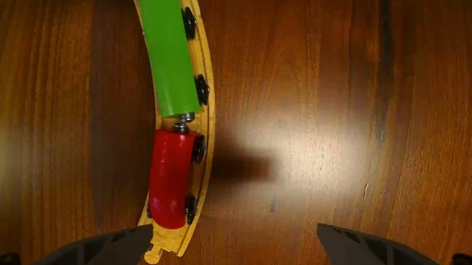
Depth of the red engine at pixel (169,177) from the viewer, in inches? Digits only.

5.3

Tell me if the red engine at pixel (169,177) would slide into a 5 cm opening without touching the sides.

yes

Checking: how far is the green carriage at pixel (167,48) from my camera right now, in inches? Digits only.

4.7

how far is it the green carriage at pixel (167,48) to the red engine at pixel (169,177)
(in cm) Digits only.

7.0

